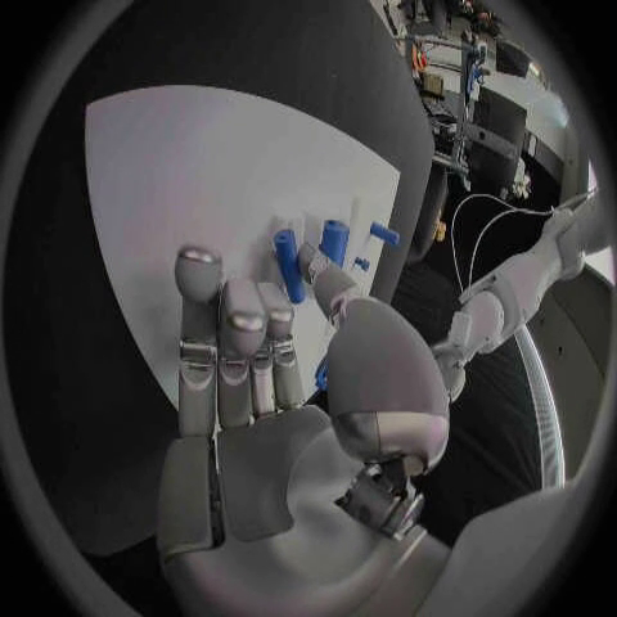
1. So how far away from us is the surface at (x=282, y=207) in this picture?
~5.0 in
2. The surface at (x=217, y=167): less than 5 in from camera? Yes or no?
Yes
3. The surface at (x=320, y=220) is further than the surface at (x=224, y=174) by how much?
~3.0 in
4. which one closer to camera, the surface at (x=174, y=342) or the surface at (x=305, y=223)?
The surface at (x=174, y=342)
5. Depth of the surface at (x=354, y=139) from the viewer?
~5.7 in
